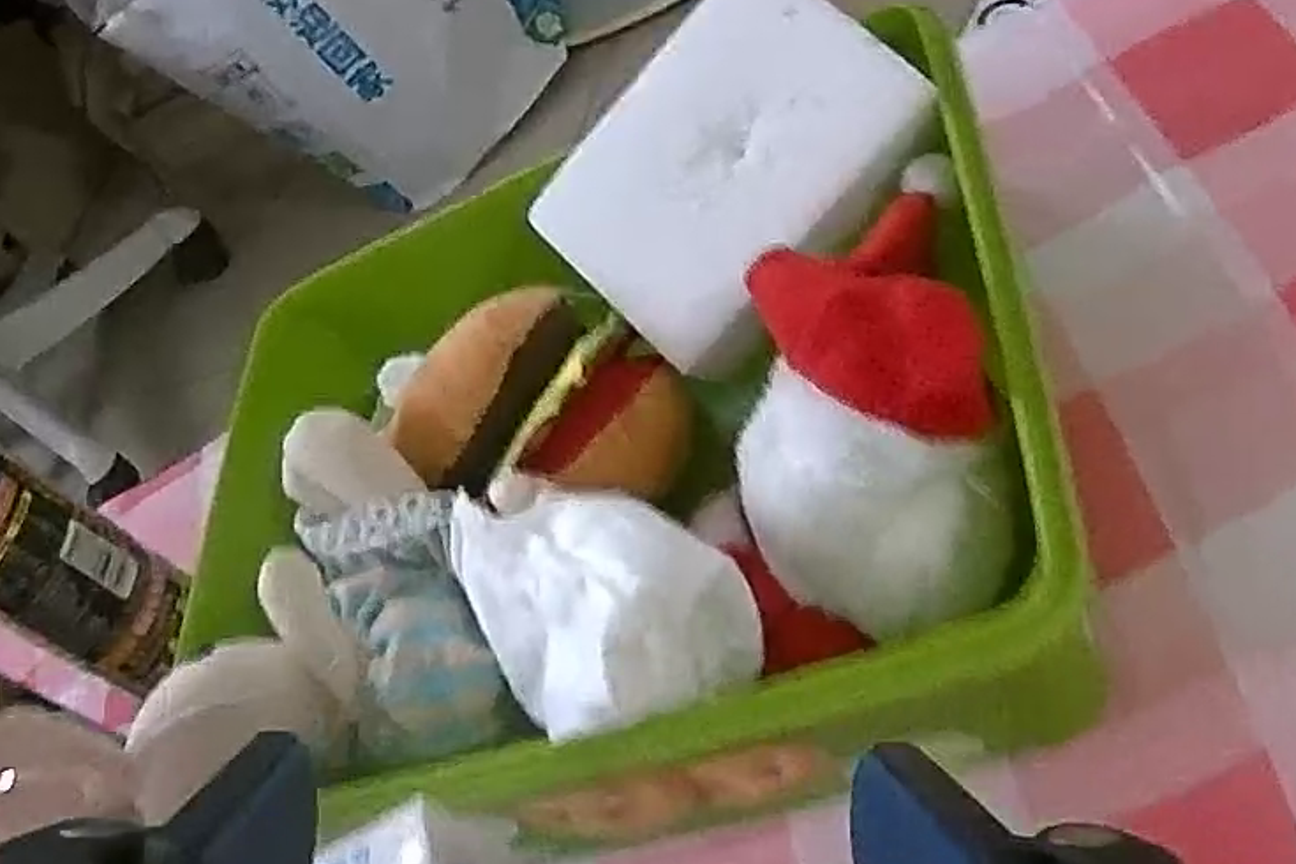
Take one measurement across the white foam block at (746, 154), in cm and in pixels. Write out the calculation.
Actual size ≈ 9.7 cm
Edge pixels: (617, 309), (856, 23)
Apparent size = √((856 − 617)² + (309 − 23)²) = 373 px
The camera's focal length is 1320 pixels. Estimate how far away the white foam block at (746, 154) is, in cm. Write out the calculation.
Distance = focal length × actual size ÷ apparent size = 1320 × 9.7 ÷ 373 = 34.3 cm
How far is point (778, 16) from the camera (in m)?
0.33
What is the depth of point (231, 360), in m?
1.28
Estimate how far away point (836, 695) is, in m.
0.24
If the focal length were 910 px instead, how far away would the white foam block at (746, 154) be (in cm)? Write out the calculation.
Distance = focal length × actual size ÷ apparent size = 910 × 9.7 ÷ 373 = 23.7 cm
